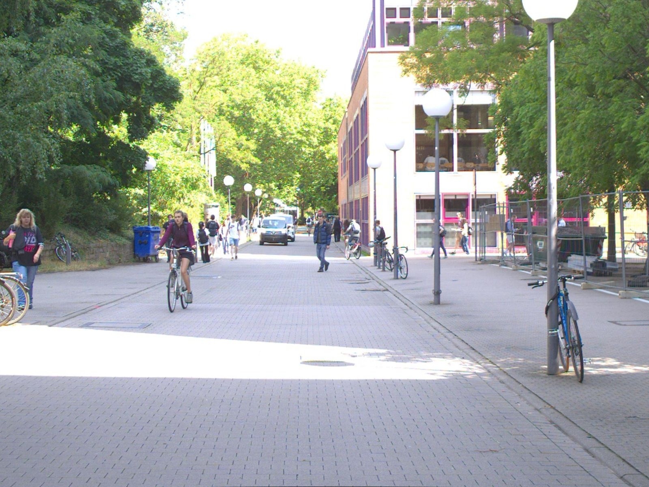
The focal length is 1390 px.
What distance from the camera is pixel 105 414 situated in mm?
11329

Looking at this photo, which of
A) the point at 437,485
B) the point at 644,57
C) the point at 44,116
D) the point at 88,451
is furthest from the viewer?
the point at 44,116

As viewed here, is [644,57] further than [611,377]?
Yes

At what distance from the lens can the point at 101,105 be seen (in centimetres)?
4451

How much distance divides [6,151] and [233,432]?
25069 millimetres

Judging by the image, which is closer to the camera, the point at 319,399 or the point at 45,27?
the point at 319,399

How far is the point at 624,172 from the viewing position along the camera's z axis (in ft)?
96.3

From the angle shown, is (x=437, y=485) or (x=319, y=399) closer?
(x=437, y=485)

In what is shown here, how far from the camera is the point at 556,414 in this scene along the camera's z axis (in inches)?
451

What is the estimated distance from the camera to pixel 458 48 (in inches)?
1930

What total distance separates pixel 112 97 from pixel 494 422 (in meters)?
33.8

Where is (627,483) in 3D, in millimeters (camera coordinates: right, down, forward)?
(1862, 1464, 8556)

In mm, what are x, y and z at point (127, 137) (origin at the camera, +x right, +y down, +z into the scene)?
(-7219, -3862, 50901)

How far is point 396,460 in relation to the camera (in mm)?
9164

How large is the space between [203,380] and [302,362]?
2.16 metres

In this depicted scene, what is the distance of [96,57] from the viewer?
43158 mm

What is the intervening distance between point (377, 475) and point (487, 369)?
6459 mm

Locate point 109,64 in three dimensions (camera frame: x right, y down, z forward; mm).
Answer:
(-6724, -5545, 43420)

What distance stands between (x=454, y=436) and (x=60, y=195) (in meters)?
37.2

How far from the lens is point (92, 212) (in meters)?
48.6

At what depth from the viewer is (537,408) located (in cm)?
1188

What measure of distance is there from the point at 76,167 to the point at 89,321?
2250 cm

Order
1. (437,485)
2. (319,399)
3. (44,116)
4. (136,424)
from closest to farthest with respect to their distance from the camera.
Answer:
1. (437,485)
2. (136,424)
3. (319,399)
4. (44,116)
